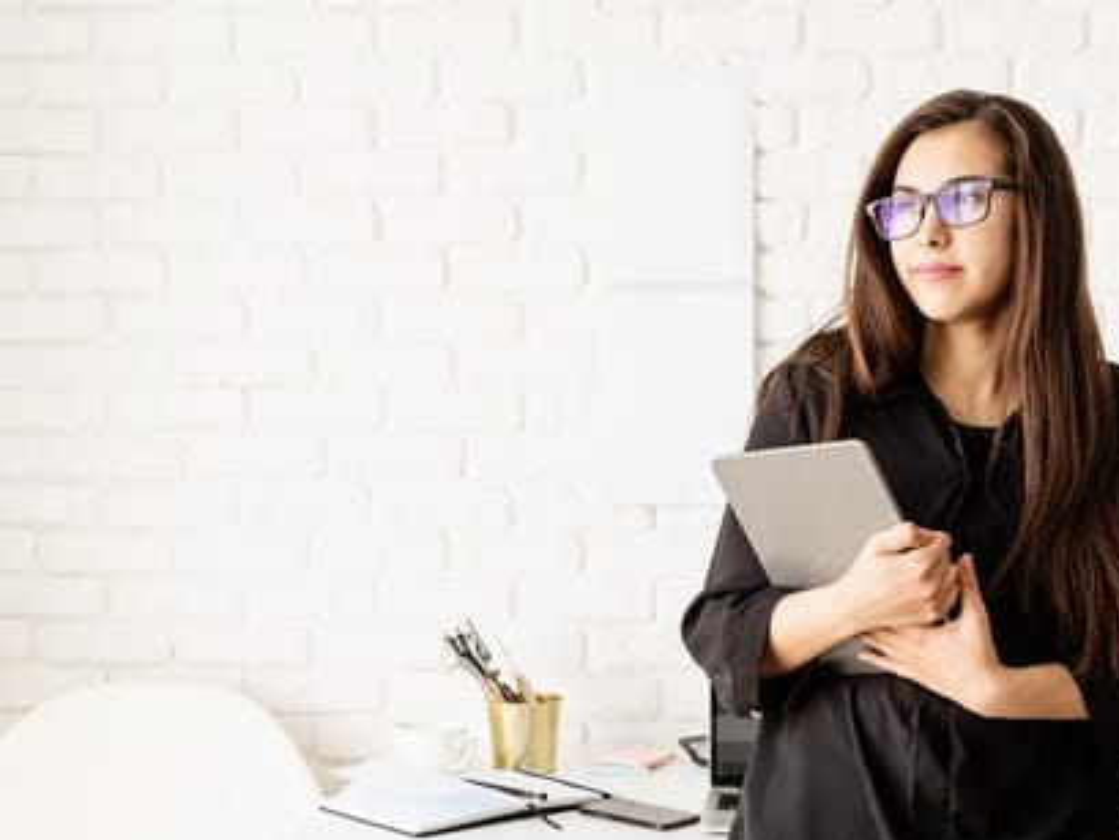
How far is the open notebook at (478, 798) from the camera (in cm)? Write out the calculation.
Endpoints: (326, 798), (583, 805)
True size ≈ 30.5 cm
Size in the image = √((583 − 326)² + (805 − 798)²) = 257 px
Focal length ≈ 1780 px
Distance from the camera = focal length × true size / size in the image = 1780 × 30.5 / 257 = 211.2 cm
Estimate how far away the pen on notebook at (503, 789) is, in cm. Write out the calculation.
Endpoints: (468, 780), (548, 798)
True size ≈ 9.8 cm
Size in the image = √((548 − 468)² + (798 − 780)²) = 82 px
Distance from the camera = focal length × true size / size in the image = 1780 × 9.8 / 82 = 212.7 cm
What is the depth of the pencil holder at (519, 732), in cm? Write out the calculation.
Endpoints: (538, 693), (538, 771)
True size ≈ 10.5 cm
Size in the image = 771 − 693 = 78 px
Distance from the camera = focal length × true size / size in the image = 1780 × 10.5 / 78 = 239.6 cm
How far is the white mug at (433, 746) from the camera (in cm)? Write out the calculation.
Endpoints: (390, 741), (473, 749)
True size ≈ 11.0 cm
Size in the image = √((473 − 390)² + (749 − 741)²) = 83 px
Distance from the camera = focal length × true size / size in the image = 1780 × 11.0 / 83 = 235.9 cm
